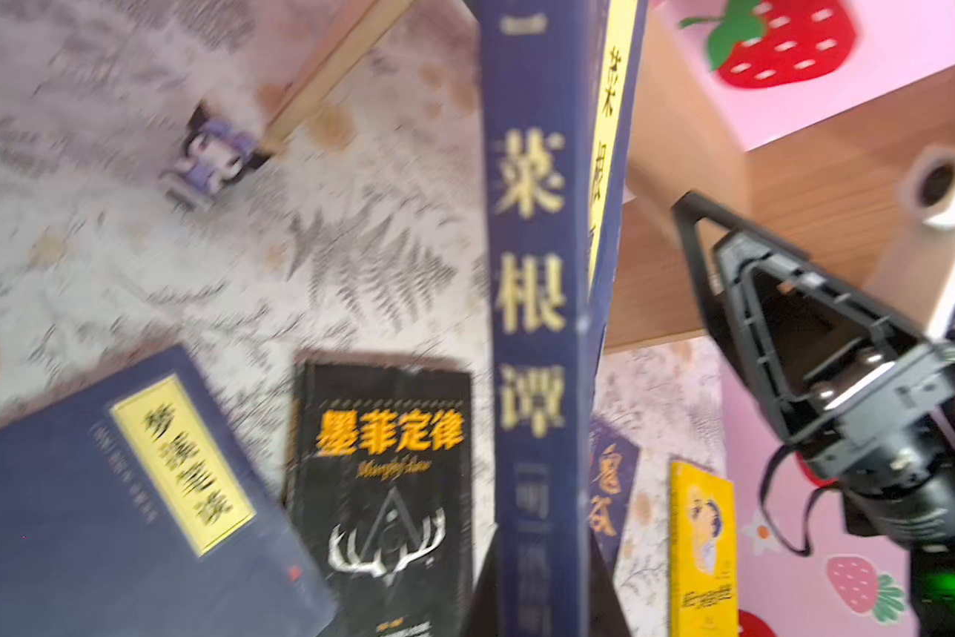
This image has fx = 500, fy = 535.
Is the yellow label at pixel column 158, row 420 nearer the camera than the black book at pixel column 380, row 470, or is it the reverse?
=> The yellow label
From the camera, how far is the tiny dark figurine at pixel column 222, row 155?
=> 322 millimetres
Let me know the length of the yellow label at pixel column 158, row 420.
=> 91 millimetres
